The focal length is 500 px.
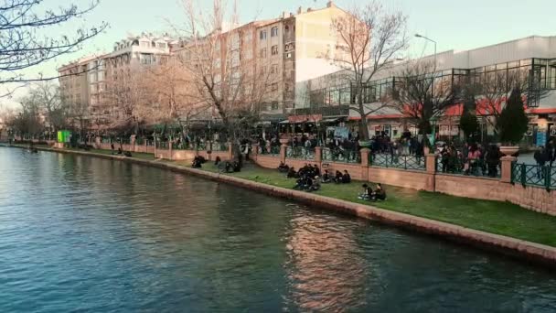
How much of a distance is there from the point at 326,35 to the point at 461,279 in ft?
182

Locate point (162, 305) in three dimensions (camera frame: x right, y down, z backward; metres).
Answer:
(-2.25, 2.89, -9.72)

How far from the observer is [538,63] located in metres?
37.6

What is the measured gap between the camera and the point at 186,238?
1535 cm

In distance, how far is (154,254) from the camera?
13.4 m

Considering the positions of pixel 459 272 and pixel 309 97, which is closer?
pixel 459 272

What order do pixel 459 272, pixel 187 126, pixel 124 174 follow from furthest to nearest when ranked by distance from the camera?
pixel 187 126, pixel 124 174, pixel 459 272

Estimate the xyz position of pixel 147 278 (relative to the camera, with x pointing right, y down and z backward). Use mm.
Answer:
(-2959, 2772, -11328)

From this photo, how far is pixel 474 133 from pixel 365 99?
20943mm

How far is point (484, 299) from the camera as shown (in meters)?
10.1

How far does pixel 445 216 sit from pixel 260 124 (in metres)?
37.6

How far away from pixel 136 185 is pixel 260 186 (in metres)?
8.23

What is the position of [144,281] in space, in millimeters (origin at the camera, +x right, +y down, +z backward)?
(-2994, 2789, -11148)

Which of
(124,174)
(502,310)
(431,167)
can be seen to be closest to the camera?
(502,310)

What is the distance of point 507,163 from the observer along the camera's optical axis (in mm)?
16812

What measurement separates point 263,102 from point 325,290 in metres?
28.1

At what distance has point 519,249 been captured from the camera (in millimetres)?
12461

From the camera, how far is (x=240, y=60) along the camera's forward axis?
37281 mm

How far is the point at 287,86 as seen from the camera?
151ft

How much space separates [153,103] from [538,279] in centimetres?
4065

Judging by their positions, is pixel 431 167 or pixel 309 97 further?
pixel 309 97

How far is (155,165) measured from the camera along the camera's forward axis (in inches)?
1676

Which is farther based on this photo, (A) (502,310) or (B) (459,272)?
(B) (459,272)
